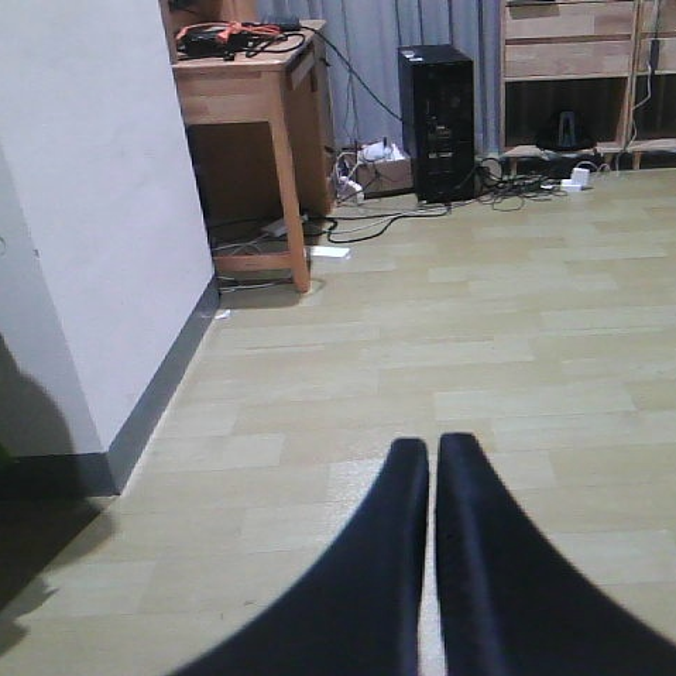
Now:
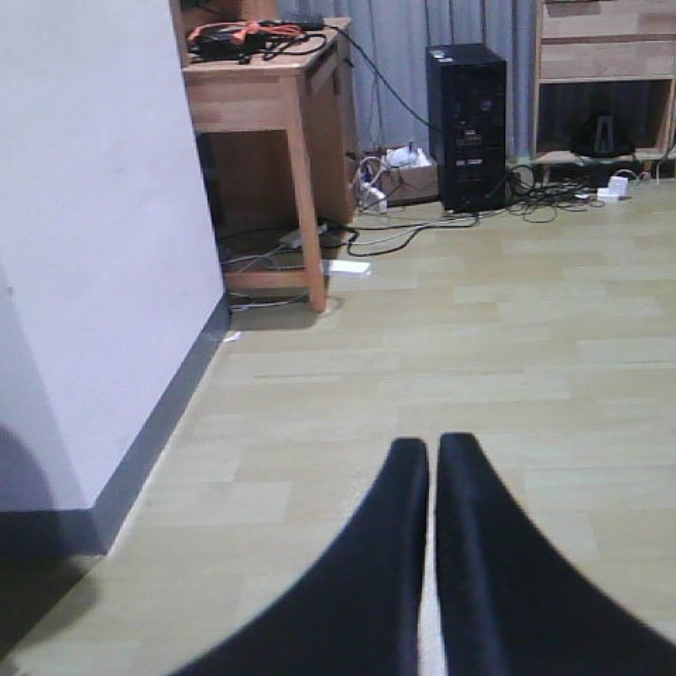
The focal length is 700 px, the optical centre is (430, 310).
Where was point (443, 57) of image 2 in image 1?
[414, 56]
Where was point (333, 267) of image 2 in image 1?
[315, 252]
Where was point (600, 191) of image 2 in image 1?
[564, 182]
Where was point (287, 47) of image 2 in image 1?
[267, 45]
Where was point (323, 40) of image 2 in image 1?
[302, 39]
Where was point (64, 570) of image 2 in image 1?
[83, 508]
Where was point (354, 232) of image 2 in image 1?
[334, 221]
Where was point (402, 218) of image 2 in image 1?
[379, 208]
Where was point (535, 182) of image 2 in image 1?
[503, 175]
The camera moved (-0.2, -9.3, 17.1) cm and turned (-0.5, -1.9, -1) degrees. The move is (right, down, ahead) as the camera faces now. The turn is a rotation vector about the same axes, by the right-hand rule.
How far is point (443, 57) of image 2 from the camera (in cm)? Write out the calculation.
Same point in image 1: (414, 56)
Lens distortion: small
Corrected for the turn = (414, 56) rotated by (0.5, 1.9, 1) degrees = (442, 49)
Shift in y = 49 − 57 = -8 px, too small to triangulate
Depth by eye ≈ 277.1 cm
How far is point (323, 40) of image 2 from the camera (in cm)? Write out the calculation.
Same point in image 1: (302, 39)
Lens distortion: small
Corrected for the turn = (302, 39) rotated by (0.5, 1.9, 1) degrees = (330, 31)
Shift in y = 31 − 40 = -9 px, too small to triangulate
Depth by eye ≈ 210.5 cm
